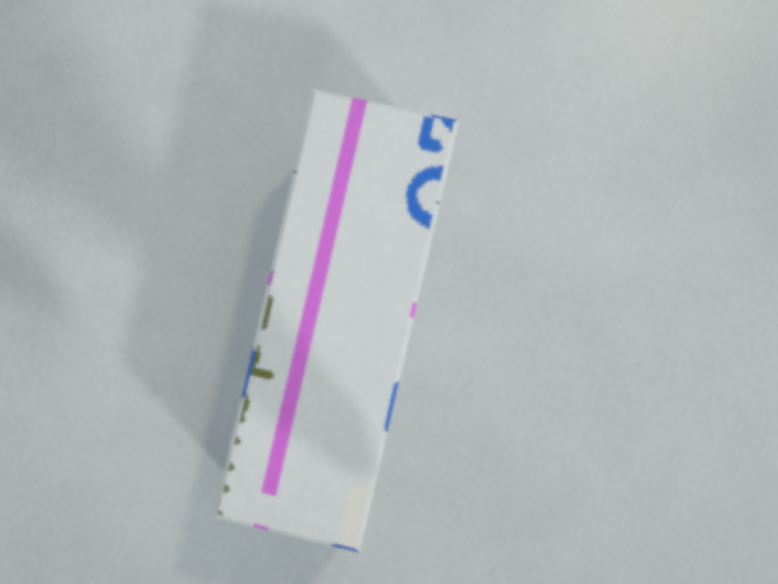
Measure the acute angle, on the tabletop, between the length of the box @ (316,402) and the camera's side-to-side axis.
77°
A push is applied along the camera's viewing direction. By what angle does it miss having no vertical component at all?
84°
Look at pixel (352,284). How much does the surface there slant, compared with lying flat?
0°
